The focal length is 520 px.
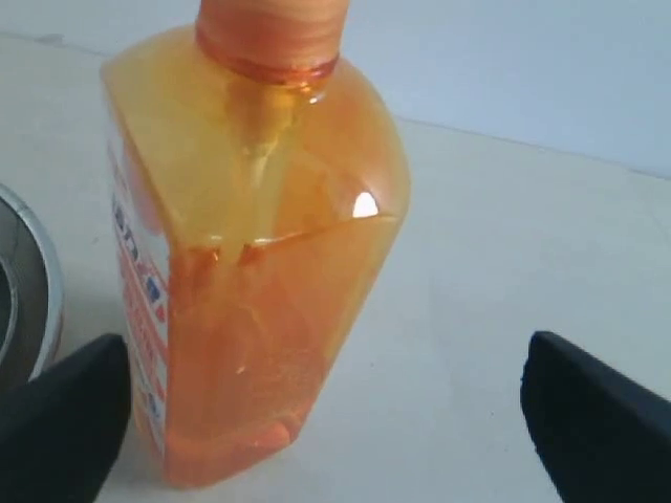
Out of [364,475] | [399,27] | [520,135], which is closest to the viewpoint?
[364,475]

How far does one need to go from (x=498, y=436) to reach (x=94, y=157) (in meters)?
0.393

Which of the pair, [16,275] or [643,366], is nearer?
[16,275]

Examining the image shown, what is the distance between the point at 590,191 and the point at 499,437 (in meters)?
0.518

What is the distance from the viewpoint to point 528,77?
494 millimetres

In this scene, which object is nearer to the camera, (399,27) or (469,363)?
(469,363)

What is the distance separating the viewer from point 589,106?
1.693 ft

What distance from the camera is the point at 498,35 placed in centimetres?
46.3

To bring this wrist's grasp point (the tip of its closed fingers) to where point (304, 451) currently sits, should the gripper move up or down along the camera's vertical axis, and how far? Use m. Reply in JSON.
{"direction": "down", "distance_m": 0.088}

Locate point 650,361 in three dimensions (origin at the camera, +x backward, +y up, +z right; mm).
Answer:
(-386, -98, 234)

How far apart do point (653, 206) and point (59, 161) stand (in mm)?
555

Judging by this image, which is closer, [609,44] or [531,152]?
[609,44]

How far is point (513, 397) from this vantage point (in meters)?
0.333

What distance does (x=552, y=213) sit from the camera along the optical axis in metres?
0.488

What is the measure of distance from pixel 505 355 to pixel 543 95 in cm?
27.8

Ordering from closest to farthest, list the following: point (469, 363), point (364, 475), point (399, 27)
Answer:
1. point (364, 475)
2. point (469, 363)
3. point (399, 27)

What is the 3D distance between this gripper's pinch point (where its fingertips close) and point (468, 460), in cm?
4.6

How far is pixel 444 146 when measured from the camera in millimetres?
523

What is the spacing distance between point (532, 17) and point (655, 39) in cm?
11.6

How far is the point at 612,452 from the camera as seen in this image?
7.9 cm

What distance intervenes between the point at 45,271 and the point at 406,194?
29.0 cm

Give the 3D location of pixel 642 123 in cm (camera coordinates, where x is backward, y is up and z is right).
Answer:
(-53.0, 10.8, 31.3)

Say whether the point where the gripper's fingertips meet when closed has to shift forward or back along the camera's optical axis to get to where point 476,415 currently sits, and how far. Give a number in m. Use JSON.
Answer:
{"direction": "back", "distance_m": 0.039}

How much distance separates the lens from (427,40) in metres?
0.469

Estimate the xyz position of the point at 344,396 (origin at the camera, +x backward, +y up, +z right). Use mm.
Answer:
(-309, -100, 6)

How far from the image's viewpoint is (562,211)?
49.3 centimetres

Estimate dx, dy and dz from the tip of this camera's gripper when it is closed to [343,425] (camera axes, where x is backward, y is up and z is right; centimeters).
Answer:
(-17.6, -8.0, 0.6)
